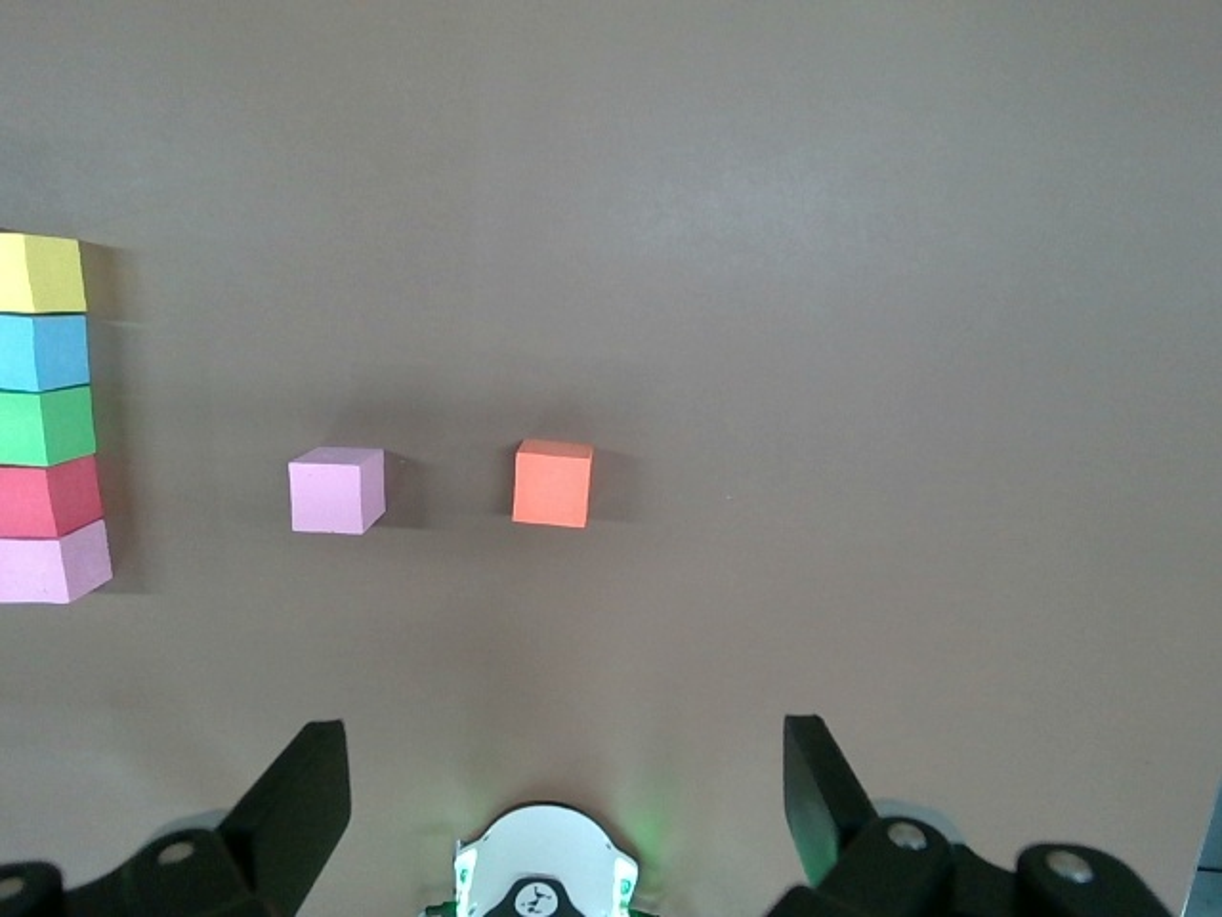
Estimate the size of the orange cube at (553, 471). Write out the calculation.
True span ≈ 7.3 cm
Endpoints: (548, 525), (556, 441)
Apparent span = √((556 − 548)² + (525 − 441)²) = 84 px
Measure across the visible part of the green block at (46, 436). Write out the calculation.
True span ≈ 6.1 cm
Endpoints: (43, 393), (49, 465)
Apparent span = √((49 − 43)² + (465 − 393)²) = 72 px
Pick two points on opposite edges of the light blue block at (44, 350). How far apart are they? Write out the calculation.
True span ≈ 6.1 cm
Endpoints: (44, 316), (44, 390)
Apparent span = 390 − 316 = 74 px
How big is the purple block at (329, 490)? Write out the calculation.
True span ≈ 7.7 cm
Endpoints: (291, 490), (384, 490)
Apparent span = 384 − 291 = 93 px
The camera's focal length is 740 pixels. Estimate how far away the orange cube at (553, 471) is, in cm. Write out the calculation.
Distance from the camera = focal length × true span ÷ apparent span = 740 × 7.3 ÷ 84 = 64.3 cm
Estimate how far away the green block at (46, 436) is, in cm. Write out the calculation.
Distance from the camera = focal length × true span ÷ apparent span = 740 × 6.1 ÷ 72 = 62.7 cm
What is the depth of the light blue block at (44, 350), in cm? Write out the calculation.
Distance from the camera = focal length × true span ÷ apparent span = 740 × 6.1 ÷ 74 = 61.0 cm
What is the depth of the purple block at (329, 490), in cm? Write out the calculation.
Distance from the camera = focal length × true span ÷ apparent span = 740 × 7.7 ÷ 93 = 61.3 cm
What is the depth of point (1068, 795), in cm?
74.6
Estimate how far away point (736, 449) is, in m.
0.666
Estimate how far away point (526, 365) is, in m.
0.650
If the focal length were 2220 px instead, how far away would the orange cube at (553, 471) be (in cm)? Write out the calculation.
Distance from the camera = focal length × true span ÷ apparent span = 2220 × 7.3 ÷ 84 = 192.9 cm
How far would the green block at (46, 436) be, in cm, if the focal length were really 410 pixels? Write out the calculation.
Distance from the camera = focal length × true span ÷ apparent span = 410 × 6.1 ÷ 72 = 34.7 cm
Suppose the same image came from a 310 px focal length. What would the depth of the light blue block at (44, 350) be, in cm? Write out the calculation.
Distance from the camera = focal length × true span ÷ apparent span = 310 × 6.1 ÷ 74 = 25.6 cm
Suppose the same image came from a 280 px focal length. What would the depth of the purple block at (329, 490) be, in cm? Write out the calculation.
Distance from the camera = focal length × true span ÷ apparent span = 280 × 7.7 ÷ 93 = 23.2 cm
